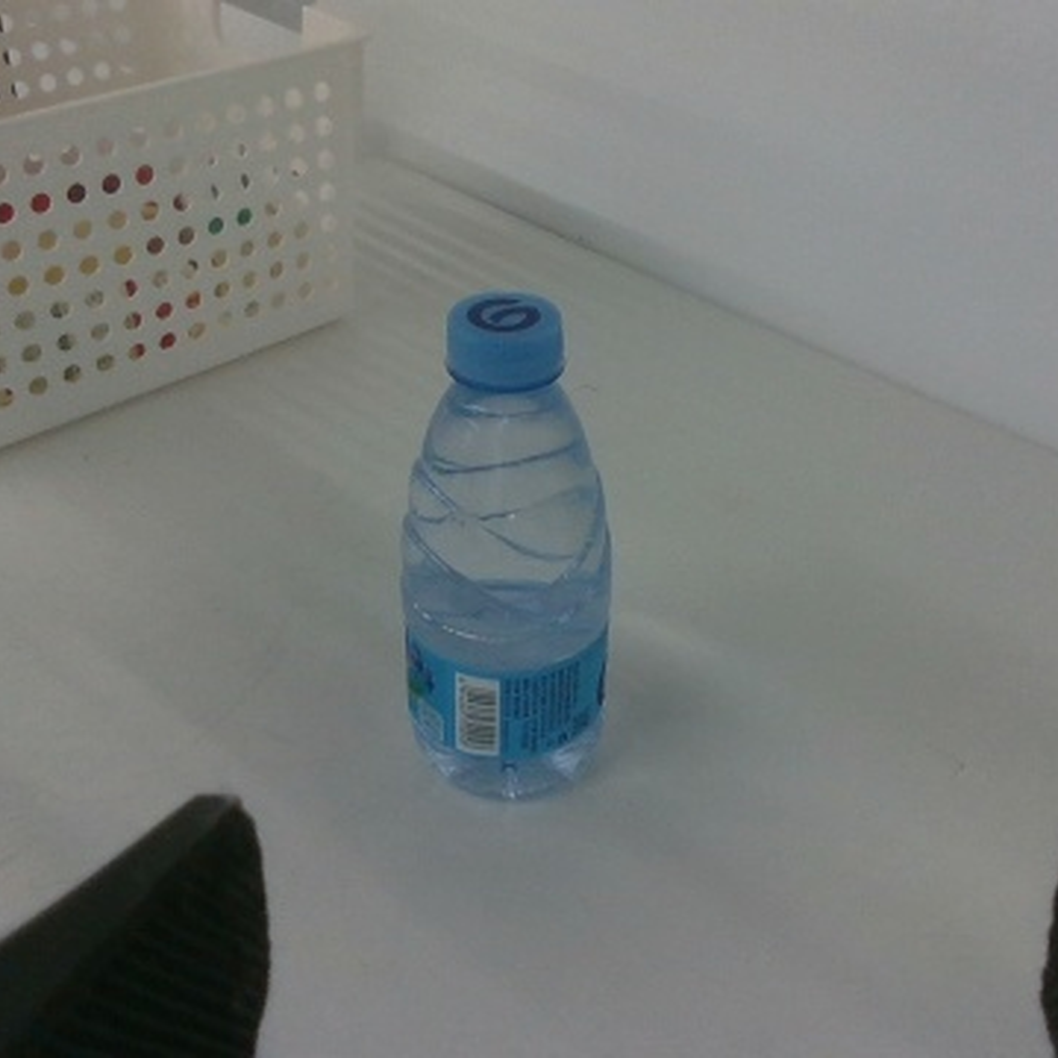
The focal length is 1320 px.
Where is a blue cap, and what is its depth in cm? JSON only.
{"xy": [501, 324], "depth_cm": 34.7}
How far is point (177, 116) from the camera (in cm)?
54.7
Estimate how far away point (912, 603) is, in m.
0.527
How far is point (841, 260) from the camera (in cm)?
65.8
